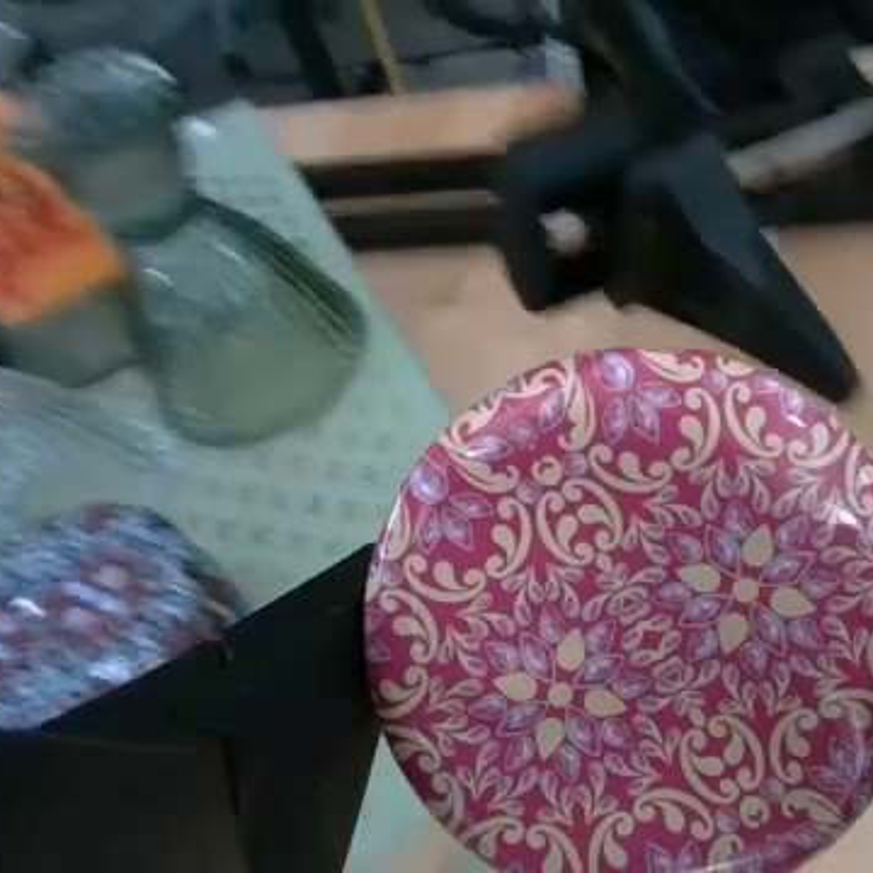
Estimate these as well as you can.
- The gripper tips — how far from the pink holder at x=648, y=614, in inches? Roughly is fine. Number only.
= 1
